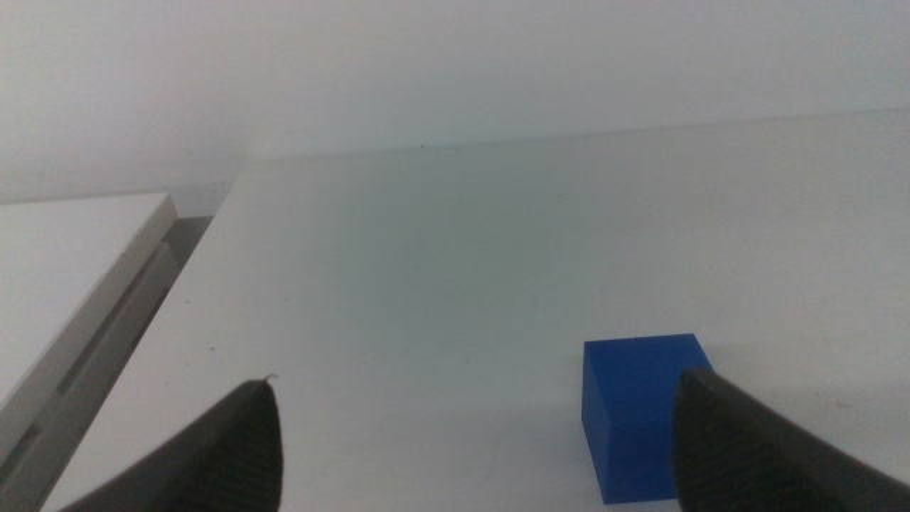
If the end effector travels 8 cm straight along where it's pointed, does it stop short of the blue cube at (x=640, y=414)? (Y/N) Y
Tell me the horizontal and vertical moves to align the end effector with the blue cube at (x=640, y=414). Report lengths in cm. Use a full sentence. Lining up the fingers on the blue cube at (x=640, y=414) means moving them 6.9 cm to the right and 8.2 cm down.
